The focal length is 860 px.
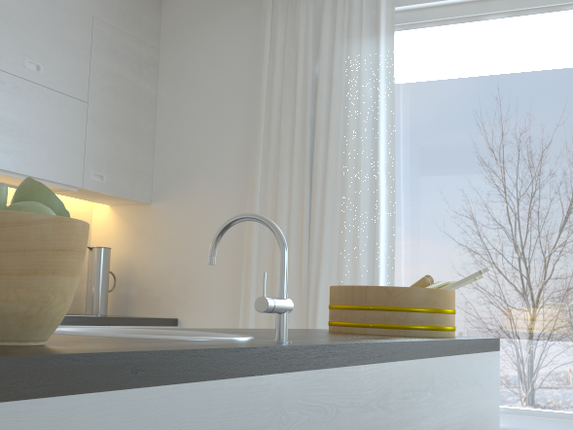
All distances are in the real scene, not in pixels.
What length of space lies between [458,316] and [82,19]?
223cm

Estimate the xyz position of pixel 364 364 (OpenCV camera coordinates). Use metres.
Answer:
(0.14, 0.27, 1.60)

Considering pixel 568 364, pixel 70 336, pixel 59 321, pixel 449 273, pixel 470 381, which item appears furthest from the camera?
pixel 449 273

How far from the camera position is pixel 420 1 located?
4091 millimetres

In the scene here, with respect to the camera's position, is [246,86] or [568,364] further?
[246,86]

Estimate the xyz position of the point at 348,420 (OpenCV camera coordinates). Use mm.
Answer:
(107, 358, 1518)

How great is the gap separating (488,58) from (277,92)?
1006mm

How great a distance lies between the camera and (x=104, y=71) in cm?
421

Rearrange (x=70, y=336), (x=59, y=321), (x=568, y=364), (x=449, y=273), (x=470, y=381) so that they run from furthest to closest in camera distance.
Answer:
(x=449, y=273)
(x=568, y=364)
(x=470, y=381)
(x=70, y=336)
(x=59, y=321)

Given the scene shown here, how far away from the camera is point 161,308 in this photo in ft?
14.7

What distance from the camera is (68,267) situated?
3.05 feet

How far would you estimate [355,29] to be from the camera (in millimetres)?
4124

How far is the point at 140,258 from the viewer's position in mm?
4565

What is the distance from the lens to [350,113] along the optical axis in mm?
4074

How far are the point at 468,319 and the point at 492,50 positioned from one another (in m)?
1.23

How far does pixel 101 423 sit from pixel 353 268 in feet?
10.3

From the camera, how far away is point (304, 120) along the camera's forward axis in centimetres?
418

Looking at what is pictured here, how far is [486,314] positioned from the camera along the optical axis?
12.8 feet

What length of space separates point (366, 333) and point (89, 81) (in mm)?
2224

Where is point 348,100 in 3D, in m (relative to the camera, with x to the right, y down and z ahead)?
(0.29, -0.54, 4.09)

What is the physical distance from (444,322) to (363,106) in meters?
1.74

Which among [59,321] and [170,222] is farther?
[170,222]

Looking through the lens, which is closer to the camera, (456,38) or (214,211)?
(456,38)
